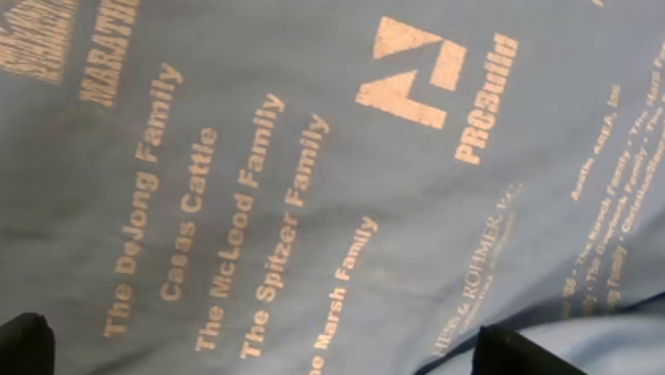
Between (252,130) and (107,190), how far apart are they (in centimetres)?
6.2

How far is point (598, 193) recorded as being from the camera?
0.26m

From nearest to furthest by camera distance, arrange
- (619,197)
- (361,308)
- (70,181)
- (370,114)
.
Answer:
(70,181) → (370,114) → (361,308) → (619,197)

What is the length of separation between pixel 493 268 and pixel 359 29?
128 mm

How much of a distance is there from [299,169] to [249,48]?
53 millimetres

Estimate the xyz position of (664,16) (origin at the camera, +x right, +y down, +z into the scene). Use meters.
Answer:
(0.149, -0.078, 0.250)

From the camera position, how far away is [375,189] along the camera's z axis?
0.23m

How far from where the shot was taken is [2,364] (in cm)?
7.4

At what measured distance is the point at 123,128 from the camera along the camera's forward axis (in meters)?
0.19

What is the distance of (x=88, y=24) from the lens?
0.578ft

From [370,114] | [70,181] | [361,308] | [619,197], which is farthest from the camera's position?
[619,197]

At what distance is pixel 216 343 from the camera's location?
222mm

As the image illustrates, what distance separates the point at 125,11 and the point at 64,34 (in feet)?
0.08

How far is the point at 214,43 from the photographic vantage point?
19.2 centimetres

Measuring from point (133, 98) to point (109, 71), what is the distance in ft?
0.04

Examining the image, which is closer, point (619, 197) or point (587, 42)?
point (587, 42)

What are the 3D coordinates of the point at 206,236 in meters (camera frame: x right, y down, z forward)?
(-0.052, 0.020, 0.209)

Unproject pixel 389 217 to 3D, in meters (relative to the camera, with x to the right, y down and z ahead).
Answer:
(0.024, 0.013, 0.233)

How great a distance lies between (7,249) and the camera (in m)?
0.19

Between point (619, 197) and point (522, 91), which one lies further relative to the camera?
point (619, 197)

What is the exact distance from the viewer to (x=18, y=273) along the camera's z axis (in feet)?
0.62

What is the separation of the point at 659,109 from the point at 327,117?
0.16m

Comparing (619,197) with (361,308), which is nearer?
(361,308)
